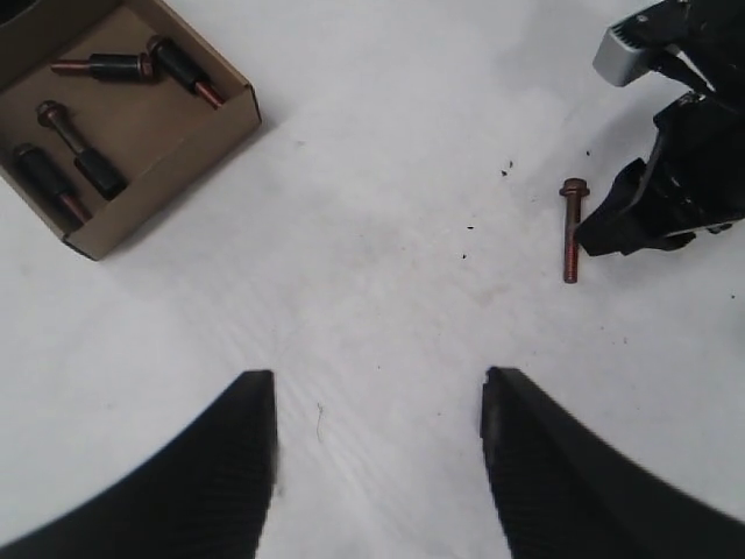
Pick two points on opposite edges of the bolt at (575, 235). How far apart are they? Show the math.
Real span ≈ 7.5 cm
Endpoints: (575, 178), (575, 283)
Span in the image = 283 − 178 = 105 px
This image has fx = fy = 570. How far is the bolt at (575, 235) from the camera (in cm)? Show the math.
Depth = focal length × real span / span in the image = 570 × 7.5 / 105 = 40.7 cm
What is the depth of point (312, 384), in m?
0.368
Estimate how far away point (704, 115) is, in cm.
27.2
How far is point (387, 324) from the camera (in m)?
0.381
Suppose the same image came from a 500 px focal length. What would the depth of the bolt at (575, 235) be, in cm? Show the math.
Depth = focal length × real span / span in the image = 500 × 7.5 / 105 = 35.7 cm
